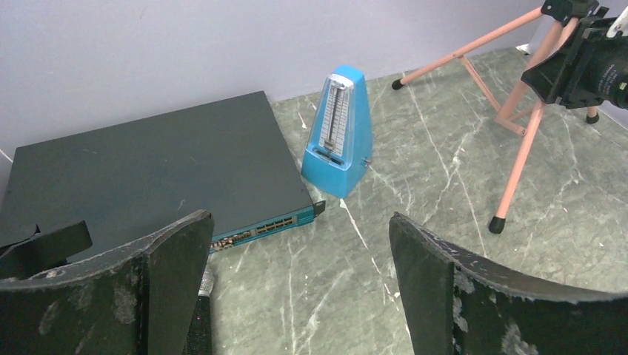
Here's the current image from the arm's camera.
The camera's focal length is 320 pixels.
1. Looking at this photo, is the surface at <272, 261> or the microphone at <204, 310> farther from where the picture was taken?
The surface at <272, 261> is the more distant one.
2. Report the point-to-point distance between the metronome at <341, 125> and the surface at <272, 261>. Measure in cm.
It comes to 22.2 centimeters.
3. Please compute the straight-line distance between the surface at <185, 142> and the microphone at <204, 310>. Measure in cm.
approx 28.7 centimeters
4. Let me know the depth of the metronome at <341, 125>. Measure in cm.
Looks like 45.6 centimeters.
5. What's the range from the camera to the surface at <478, 166> in cm?
57.7 centimeters or so.
6. How far does the surface at <478, 166> sit from the surface at <138, 320> in cm?
It comes to 60.4 centimeters.
7. For this image, determine the depth of the surface at <461, 231>. Measure in cm.
Estimated at 50.0 centimeters.
8. Give me the direct distance from the surface at <485, 237> to the surface at <461, 231>. Measure in cm.
Just about 3.7 centimeters.
